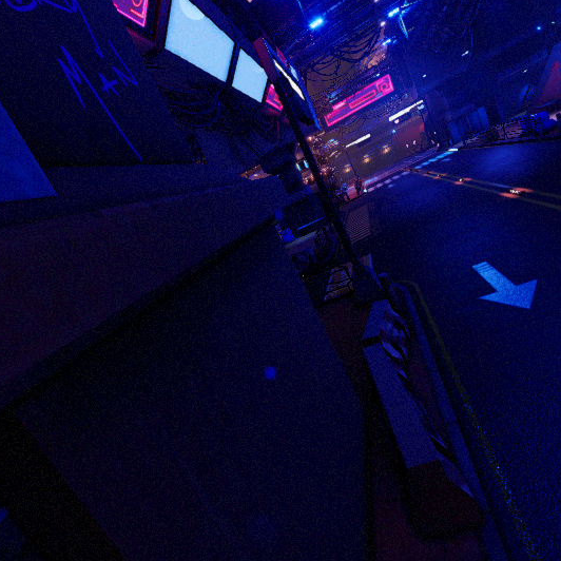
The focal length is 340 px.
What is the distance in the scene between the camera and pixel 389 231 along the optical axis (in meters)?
17.0

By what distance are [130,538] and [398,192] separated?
30166 millimetres

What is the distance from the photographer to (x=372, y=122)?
80.3 m

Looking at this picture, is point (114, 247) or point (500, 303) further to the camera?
point (500, 303)

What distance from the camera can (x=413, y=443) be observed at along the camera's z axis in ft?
11.2

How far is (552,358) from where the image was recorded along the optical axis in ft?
16.5

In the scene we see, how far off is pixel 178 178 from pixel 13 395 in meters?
2.52

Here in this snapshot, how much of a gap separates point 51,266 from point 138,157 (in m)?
2.32

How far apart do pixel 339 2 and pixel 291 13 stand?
16.3 m

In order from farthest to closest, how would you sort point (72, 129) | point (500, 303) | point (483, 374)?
1. point (500, 303)
2. point (483, 374)
3. point (72, 129)

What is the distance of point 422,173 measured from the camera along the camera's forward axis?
32.6m

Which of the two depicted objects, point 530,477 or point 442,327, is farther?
point 442,327

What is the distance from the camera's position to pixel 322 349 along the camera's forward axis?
4574 mm

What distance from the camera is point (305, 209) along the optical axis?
2949 cm

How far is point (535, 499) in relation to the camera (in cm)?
346

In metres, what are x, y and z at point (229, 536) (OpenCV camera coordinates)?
(-0.28, 1.41, 1.85)

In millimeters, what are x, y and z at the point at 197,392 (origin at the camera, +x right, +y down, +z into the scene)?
(-507, 686, 2046)

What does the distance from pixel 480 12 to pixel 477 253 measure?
4378 centimetres

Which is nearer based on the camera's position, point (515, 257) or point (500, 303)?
point (500, 303)

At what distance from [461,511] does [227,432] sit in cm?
266

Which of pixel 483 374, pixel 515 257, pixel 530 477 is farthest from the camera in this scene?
pixel 515 257

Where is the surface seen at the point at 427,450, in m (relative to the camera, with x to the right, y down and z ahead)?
(1.41, 1.64, 3.25)

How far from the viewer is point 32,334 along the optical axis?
3.42 ft
